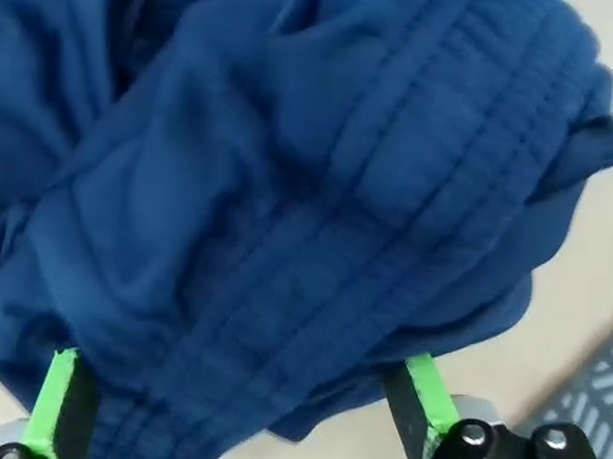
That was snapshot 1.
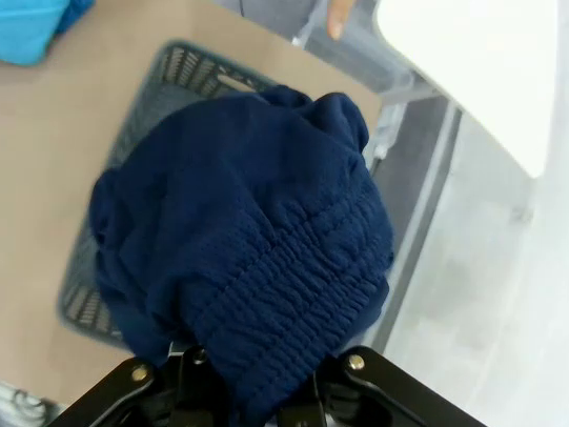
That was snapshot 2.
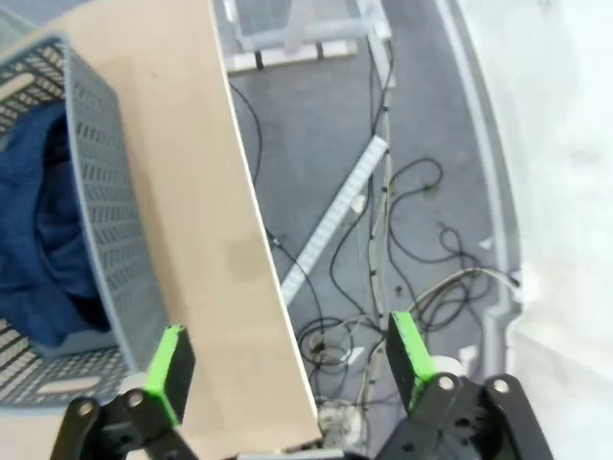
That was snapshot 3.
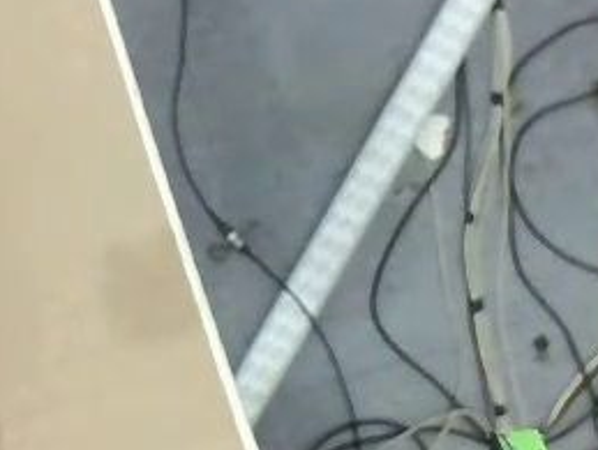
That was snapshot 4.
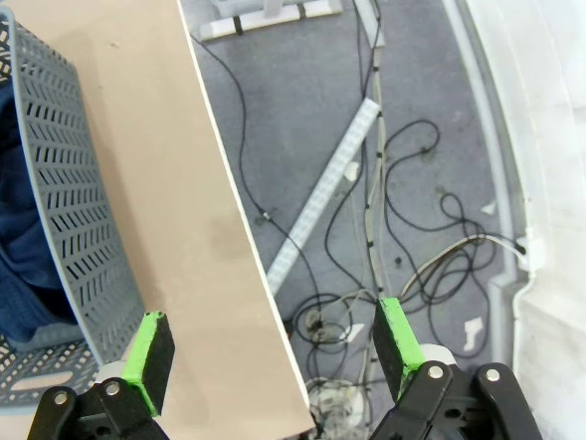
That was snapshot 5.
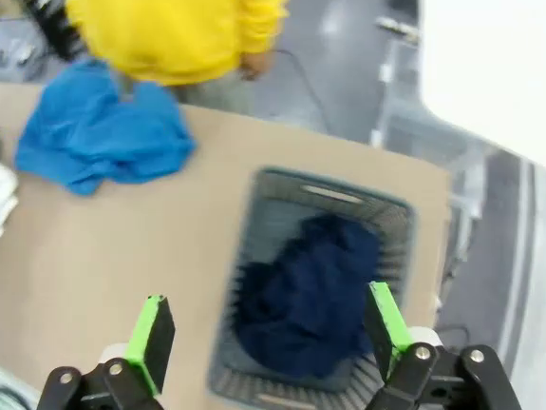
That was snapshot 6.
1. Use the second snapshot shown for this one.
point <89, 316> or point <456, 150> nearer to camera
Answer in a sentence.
The nearer to the camera, of point <89, 316> and point <456, 150>, is point <89, 316>.
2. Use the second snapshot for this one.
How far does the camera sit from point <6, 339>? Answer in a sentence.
The distance between the lens and point <6, 339> is 0.39 metres.
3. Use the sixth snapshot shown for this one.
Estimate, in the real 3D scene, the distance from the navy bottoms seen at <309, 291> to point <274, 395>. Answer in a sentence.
The segment joining the navy bottoms seen at <309, 291> and point <274, 395> has a length of 0.16 metres.
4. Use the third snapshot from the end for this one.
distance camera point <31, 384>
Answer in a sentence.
The camera sees point <31, 384> at a depth of 0.33 metres.
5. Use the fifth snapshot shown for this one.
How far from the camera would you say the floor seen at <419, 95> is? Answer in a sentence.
The floor seen at <419, 95> appears at a camera distance of 1.22 metres.
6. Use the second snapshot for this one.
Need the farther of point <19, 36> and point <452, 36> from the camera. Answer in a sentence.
Out of point <19, 36> and point <452, 36>, the one further from the camera is point <452, 36>.
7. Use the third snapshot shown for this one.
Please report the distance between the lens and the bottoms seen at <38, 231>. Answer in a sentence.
The distance between the lens and the bottoms seen at <38, 231> is 0.21 metres.
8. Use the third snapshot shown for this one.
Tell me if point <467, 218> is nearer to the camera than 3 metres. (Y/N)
Y
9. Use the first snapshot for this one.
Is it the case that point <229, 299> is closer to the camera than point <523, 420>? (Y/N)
Y
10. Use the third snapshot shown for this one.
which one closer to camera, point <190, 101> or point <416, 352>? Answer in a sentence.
Comparing how far point <190, 101> and point <416, 352> are from the camera, the nearer is point <416, 352>.
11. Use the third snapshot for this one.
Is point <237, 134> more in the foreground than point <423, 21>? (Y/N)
Y
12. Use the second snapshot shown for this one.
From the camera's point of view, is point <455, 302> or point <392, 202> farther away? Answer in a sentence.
Looking at point <392, 202> and point <455, 302>, the one further back is point <392, 202>.
